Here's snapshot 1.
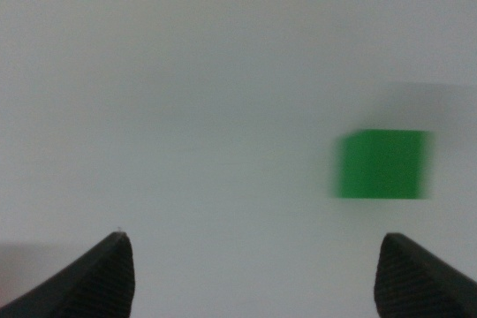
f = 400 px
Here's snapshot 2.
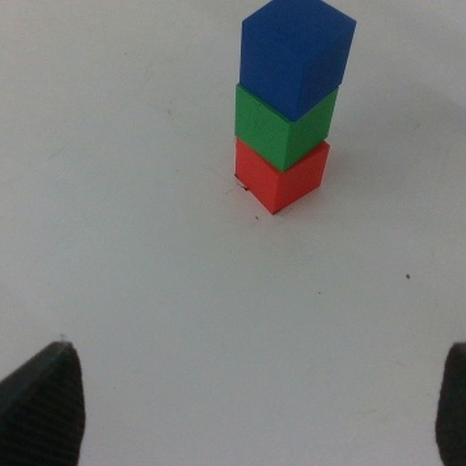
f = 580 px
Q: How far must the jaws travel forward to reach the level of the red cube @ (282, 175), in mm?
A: 312 millimetres
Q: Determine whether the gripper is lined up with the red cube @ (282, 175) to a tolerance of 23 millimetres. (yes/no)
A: No
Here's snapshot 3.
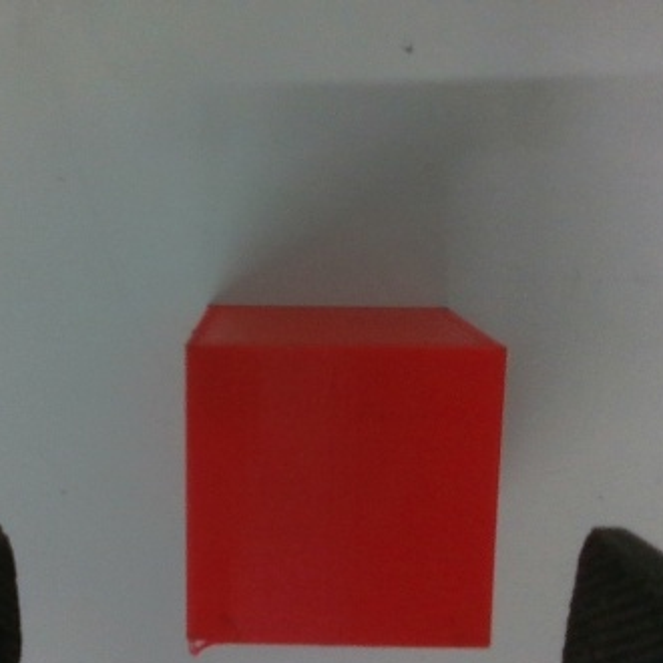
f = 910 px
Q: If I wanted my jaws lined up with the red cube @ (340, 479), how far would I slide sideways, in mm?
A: 9 millimetres to the right
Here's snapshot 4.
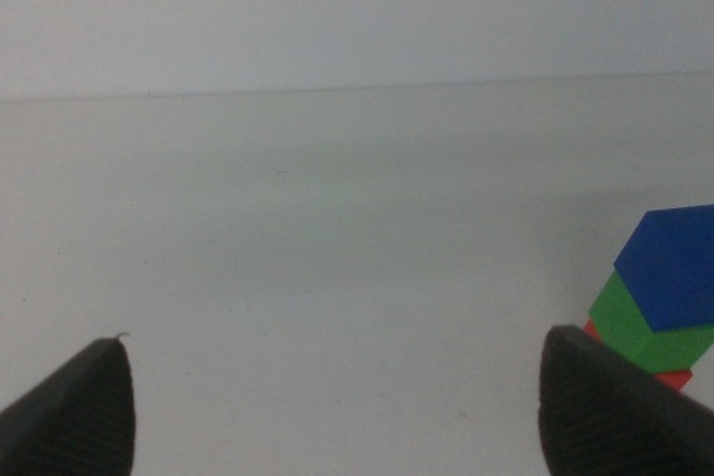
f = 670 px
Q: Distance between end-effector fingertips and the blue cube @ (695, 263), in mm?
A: 312 millimetres
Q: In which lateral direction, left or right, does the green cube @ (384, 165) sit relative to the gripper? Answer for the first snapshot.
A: Right
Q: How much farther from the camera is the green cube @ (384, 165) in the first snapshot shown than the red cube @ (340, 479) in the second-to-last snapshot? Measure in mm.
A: 139 millimetres
